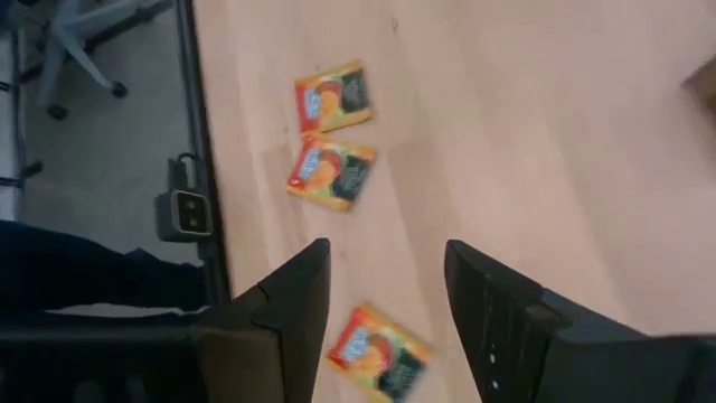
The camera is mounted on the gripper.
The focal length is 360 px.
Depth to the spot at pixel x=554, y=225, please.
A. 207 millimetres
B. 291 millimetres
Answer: B
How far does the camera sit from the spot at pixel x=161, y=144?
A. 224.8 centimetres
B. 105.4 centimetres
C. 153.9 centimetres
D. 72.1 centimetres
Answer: C
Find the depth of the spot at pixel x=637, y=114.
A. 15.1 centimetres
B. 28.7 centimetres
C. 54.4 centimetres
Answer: B
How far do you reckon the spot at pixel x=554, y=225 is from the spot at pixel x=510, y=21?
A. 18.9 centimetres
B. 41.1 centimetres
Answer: A
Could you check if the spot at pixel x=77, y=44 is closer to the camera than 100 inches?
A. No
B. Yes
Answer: B
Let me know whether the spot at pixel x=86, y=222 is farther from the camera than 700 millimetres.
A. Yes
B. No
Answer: A
